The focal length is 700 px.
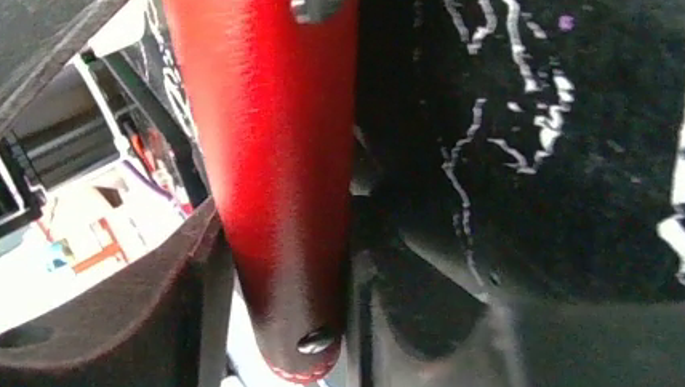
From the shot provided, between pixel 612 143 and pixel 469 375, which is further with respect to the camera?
pixel 612 143

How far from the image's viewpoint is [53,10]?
0.123 m

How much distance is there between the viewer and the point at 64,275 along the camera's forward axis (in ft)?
2.338

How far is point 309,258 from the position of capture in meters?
0.109

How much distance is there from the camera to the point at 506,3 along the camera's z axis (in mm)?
80

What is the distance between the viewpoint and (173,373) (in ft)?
0.264

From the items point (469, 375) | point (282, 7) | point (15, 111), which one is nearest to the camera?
point (469, 375)

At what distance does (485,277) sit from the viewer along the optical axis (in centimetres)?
12.0

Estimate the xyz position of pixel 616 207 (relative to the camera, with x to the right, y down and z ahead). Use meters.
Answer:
(0.032, 0.001, 0.082)

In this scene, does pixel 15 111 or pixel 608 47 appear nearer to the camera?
pixel 608 47

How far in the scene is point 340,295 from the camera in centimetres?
12.6

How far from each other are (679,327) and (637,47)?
1.56 inches

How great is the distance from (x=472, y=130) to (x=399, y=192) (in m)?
0.035

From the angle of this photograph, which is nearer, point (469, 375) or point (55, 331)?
point (469, 375)

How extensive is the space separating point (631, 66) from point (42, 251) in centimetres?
75.0

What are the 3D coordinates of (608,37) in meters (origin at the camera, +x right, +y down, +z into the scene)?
(0.027, -0.016, 0.069)

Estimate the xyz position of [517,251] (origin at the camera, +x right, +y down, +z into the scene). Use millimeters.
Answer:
(26, 8, 106)

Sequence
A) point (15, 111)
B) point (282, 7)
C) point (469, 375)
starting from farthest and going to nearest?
point (15, 111)
point (282, 7)
point (469, 375)

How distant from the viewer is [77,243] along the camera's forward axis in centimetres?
73.1

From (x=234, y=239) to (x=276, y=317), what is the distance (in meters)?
0.022

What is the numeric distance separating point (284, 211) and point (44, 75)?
63mm

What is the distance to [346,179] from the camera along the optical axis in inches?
4.00
